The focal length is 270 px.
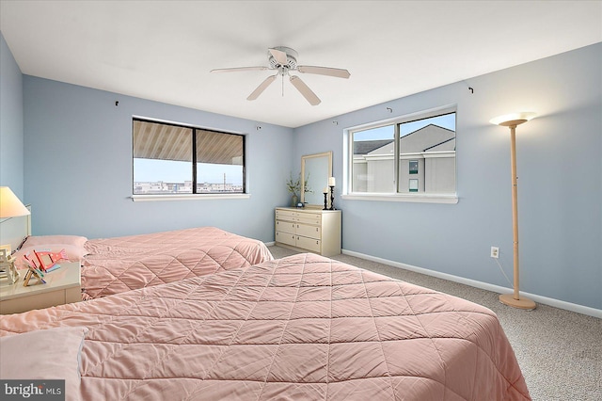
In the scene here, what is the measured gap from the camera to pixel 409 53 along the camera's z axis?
2578 millimetres

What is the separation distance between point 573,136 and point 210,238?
3762 millimetres

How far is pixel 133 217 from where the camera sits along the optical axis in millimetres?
3814

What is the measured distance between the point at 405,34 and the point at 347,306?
7.35ft

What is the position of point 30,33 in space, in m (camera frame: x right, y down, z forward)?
(-2.29, -1.42, 2.29)

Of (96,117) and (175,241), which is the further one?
(96,117)

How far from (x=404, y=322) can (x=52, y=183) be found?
408cm

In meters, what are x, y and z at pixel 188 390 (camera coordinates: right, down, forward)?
(-0.33, 0.55, 0.78)

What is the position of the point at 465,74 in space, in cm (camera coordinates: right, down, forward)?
(186, -142, 304)

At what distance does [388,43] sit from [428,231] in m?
2.34

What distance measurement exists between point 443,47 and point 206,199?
3814mm

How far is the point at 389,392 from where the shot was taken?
0.76m

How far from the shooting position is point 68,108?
3.32 metres

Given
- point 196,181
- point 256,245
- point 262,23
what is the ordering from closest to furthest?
1. point 262,23
2. point 256,245
3. point 196,181

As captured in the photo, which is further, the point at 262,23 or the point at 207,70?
the point at 207,70

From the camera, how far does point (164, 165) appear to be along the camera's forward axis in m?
4.30

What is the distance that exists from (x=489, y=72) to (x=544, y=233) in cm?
181

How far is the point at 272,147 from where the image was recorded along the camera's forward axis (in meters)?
5.32

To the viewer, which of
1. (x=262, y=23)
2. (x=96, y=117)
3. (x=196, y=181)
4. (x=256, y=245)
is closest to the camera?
(x=262, y=23)

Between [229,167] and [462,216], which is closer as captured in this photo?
[462,216]

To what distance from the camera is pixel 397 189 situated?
406cm

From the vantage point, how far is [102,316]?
1.17m

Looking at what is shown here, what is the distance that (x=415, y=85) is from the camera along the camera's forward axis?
3342mm
